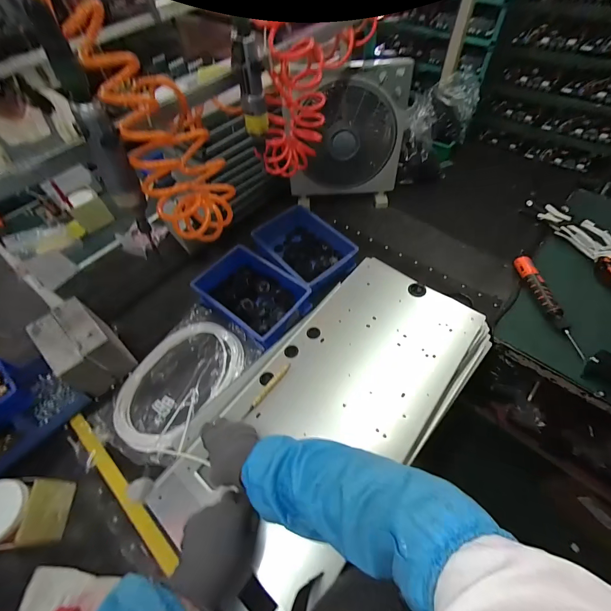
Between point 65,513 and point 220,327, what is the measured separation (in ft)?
1.624

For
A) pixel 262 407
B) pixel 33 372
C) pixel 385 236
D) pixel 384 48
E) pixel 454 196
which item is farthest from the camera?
pixel 384 48

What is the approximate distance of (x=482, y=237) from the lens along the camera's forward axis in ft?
3.399

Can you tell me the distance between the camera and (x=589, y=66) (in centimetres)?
100.1

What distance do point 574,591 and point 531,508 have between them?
134.9 cm

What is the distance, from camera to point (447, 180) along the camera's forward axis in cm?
126.3

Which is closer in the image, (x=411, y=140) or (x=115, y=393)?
(x=115, y=393)

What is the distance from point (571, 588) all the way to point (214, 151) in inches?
40.67

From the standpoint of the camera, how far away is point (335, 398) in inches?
23.41

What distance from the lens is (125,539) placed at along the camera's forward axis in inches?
25.13

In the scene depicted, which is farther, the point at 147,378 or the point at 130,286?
the point at 130,286

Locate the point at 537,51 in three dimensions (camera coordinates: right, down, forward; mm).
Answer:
(833, -911, 1058)

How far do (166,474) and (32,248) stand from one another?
103.6 cm

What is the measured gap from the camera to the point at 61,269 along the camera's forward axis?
1.105 metres

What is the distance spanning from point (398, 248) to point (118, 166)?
831 millimetres

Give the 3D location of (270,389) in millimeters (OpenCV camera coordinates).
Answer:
(-67, 163, 611)

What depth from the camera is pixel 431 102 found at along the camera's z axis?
3.645 ft

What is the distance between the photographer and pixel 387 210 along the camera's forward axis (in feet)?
3.618

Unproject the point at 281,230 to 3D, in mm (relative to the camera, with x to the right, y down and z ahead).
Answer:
(-81, -260, 1048)

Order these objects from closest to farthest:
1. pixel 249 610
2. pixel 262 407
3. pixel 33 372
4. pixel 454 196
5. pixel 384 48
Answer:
pixel 249 610
pixel 262 407
pixel 33 372
pixel 454 196
pixel 384 48

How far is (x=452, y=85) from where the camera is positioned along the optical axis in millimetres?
1166

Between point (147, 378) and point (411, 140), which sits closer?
point (147, 378)

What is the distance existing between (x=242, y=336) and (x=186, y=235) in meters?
0.440
